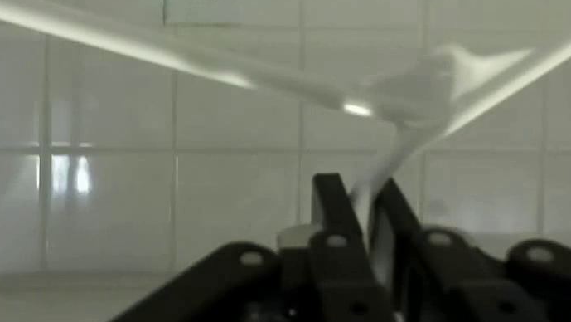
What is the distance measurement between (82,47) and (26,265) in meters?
0.194

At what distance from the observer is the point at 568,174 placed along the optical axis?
0.562 metres

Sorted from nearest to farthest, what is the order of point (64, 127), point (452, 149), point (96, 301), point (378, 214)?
1. point (378, 214)
2. point (96, 301)
3. point (64, 127)
4. point (452, 149)

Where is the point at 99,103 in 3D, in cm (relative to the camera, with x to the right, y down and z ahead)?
(-16.1, -5.0, 51.3)

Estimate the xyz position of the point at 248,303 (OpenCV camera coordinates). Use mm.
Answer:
(-7, 26, 112)

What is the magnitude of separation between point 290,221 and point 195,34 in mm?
182

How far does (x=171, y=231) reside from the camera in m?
0.527

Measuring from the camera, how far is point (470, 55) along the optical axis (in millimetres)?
546

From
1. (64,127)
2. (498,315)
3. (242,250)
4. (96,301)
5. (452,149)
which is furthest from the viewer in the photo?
(452,149)

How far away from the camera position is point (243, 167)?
52.9 centimetres

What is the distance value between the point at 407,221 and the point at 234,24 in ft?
1.347

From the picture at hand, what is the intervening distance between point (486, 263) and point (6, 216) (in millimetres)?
476

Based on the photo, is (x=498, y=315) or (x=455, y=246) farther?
(x=455, y=246)

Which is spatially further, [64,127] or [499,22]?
[499,22]

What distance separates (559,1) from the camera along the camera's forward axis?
557 mm

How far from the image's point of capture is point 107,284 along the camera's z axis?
0.517m

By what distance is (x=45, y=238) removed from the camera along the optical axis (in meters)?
0.515

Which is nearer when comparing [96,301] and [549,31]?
[96,301]

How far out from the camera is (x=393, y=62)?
1.770 ft

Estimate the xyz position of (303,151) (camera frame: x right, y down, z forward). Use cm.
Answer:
(1.5, -0.9, 53.4)

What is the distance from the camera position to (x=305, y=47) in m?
0.530

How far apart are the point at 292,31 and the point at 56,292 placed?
297 mm

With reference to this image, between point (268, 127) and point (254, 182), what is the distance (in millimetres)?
50
